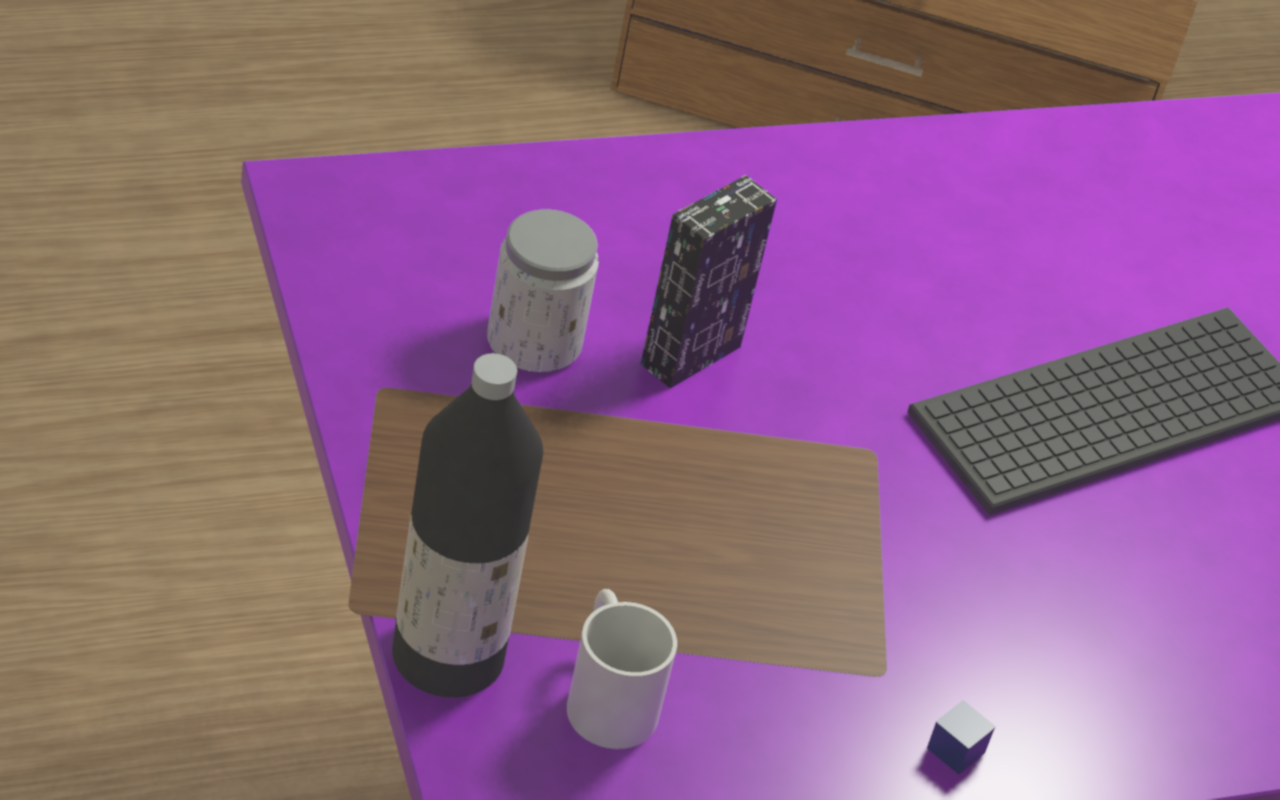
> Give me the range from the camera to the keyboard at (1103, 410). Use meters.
2.5
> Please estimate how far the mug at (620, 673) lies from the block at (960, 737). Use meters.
0.3
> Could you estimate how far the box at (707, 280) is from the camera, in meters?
2.4
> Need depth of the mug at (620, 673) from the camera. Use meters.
2.1
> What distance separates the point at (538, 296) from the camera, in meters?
2.4
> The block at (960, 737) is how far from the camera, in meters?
2.2
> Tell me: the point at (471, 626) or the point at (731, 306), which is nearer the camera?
point at (471, 626)
